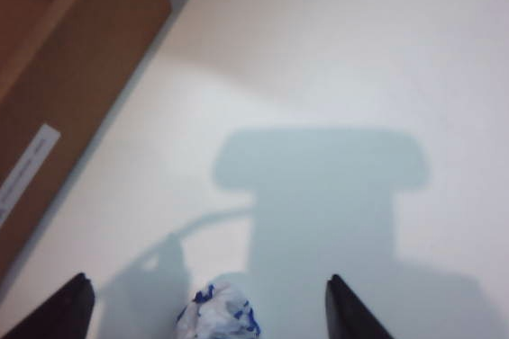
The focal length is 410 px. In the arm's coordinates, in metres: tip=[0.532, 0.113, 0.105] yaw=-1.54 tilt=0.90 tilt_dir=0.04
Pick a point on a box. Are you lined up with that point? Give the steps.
Box: at (63, 1)
Going straight down, the gripper lands at: (225, 286)
Gap right in the picture ~ -0.051 m
Gap up in the picture ~ 0.081 m
Picture right, in the arm's axes = (cos(yaw), sin(yaw)) = (cos(-1.54), sin(-1.54)) = (0.031, -1.000)
Picture up, in the arm's axes = (-sin(yaw), cos(yaw)) = (1.000, 0.031)
Move = gap right * picture right + gap up * picture up = -0.051 * (0.031, -1.000) + 0.081 * (1.000, 0.031) = (0.079, 0.054) m
Goal = tip + move = (0.532, 0.113) + (0.079, 0.054) = (0.611, 0.167) m
Length of the move = sqrt(0.079**2 + 0.054**2) = 0.096 m
Lined up (within 0.02 m)? 0.096 >= 0.02, so no
